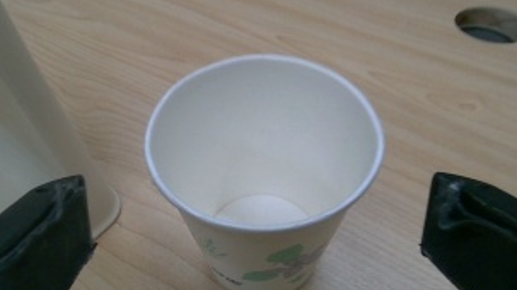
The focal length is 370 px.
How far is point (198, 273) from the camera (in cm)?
16.9
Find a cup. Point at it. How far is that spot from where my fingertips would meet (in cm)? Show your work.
Where the fingertips would meet: pixel (253, 181), depth ≈ 11.2 cm
Cup: pixel (263, 139), depth ≈ 15.3 cm
Ahead = object depth - fingertip depth = 15.3 - 11.2 = 4.1 cm
Right of the fingertips ≈ 0.7 cm
Down from the fingertips ≈ -1.5 cm
Distance = √(ahead² + right² + down²) = √(4.1² + 0.7² + (-1.5)²) = 4.4 cm
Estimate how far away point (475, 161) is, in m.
0.20
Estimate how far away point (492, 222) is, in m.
0.07
